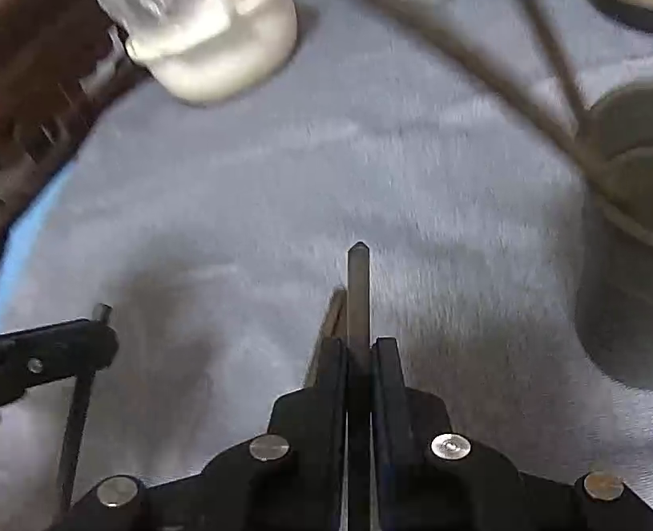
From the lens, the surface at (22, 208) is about 0.47 metres away.
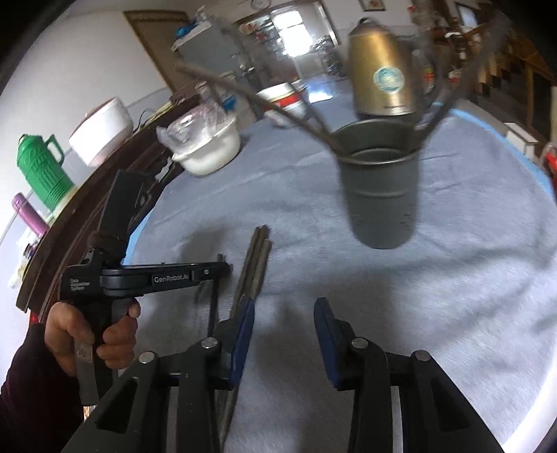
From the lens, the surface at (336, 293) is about 0.18 metres away.
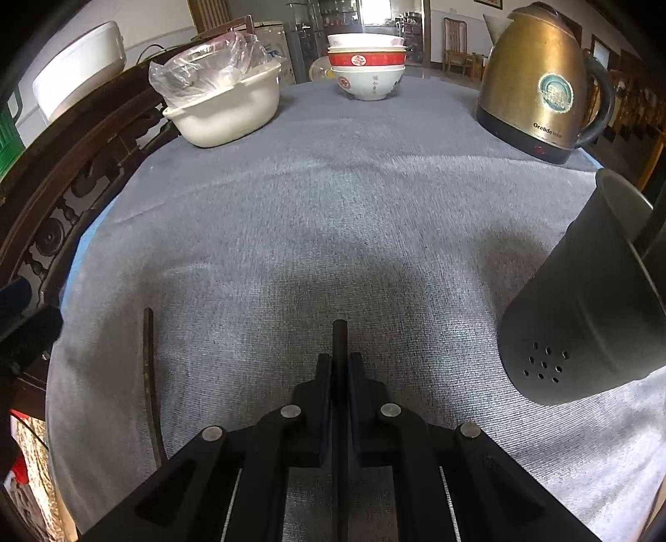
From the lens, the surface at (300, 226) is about 0.18 metres away.
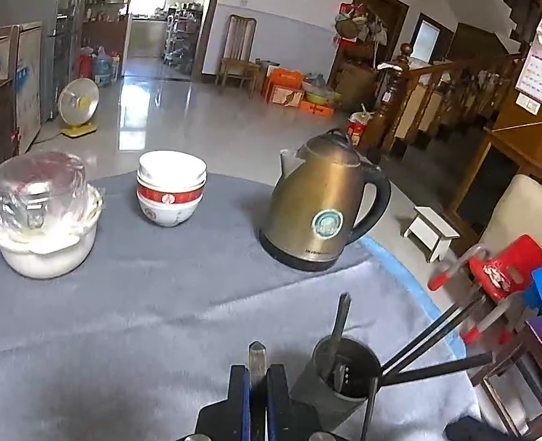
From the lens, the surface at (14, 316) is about 0.36 metres away.
